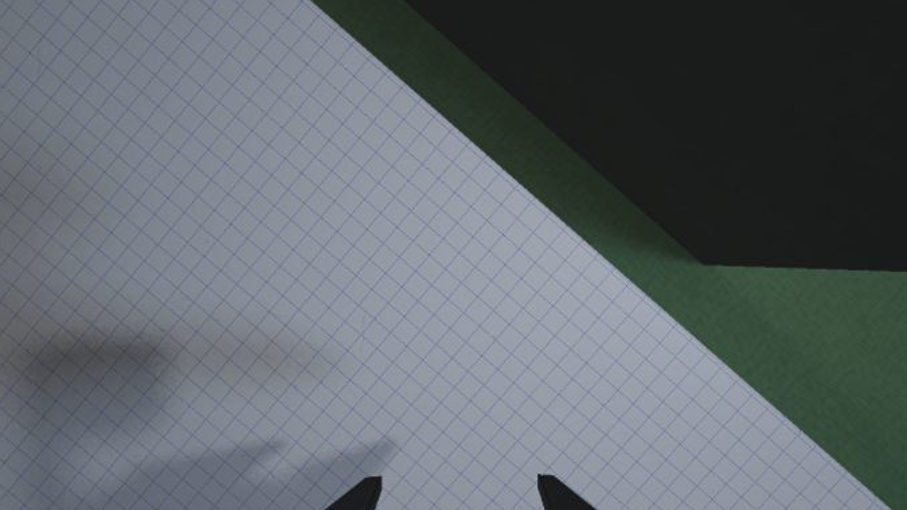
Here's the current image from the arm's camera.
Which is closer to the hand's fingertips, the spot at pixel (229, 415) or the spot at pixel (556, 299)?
The spot at pixel (556, 299) — that one's closer.

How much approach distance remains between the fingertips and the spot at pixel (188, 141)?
121 mm along the approach axis.

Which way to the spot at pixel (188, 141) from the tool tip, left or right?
It's left for the spot at pixel (188, 141).

